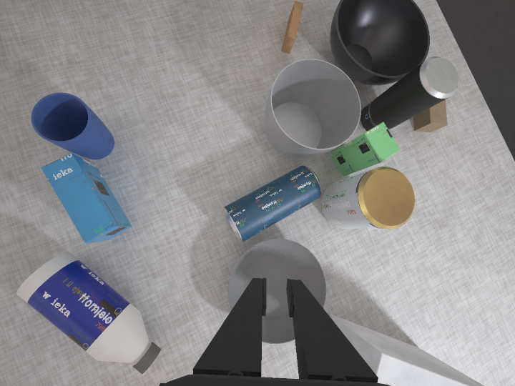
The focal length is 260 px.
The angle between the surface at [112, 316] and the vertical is 49 deg.
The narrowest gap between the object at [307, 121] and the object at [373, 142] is 1.0 centimeters.
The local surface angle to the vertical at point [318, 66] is 1 deg.
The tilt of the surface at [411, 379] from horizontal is 0 deg.
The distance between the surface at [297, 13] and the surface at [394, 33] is 16.6 centimeters.
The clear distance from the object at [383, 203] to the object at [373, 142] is 0.8 centimeters.
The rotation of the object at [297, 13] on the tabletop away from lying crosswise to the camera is 78 deg.
